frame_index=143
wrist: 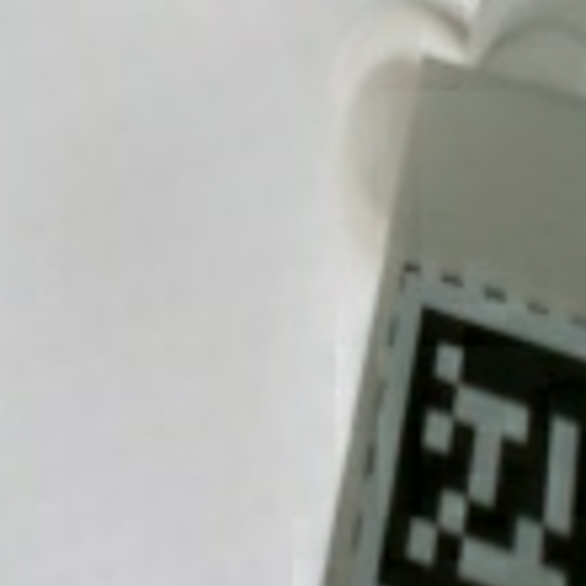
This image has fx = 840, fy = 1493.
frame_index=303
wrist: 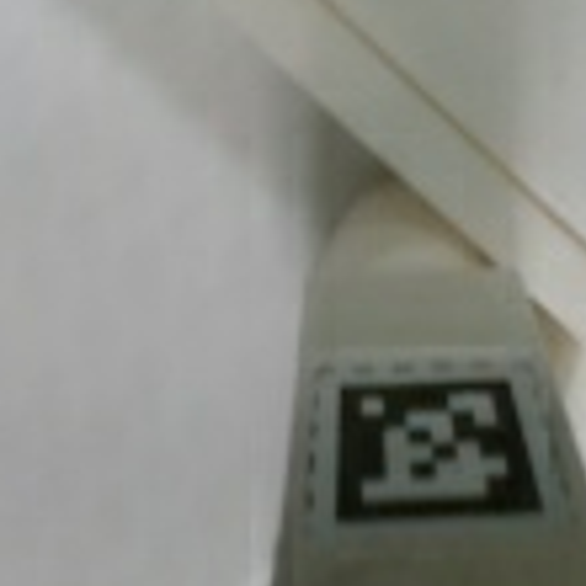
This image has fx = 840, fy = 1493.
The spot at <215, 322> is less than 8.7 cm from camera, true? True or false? False
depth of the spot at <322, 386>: Roughly 8.8 cm
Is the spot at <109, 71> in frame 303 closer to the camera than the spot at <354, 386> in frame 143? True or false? True
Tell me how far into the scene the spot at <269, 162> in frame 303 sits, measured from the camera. Roughly 14.4 cm
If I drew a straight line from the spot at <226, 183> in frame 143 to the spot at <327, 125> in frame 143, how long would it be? Roughly 2.4 cm
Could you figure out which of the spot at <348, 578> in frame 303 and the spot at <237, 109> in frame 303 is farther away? The spot at <237, 109> in frame 303
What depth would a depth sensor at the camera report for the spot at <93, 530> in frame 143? Roughly 20.2 cm
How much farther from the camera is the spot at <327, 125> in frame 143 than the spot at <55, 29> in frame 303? 4.5 cm
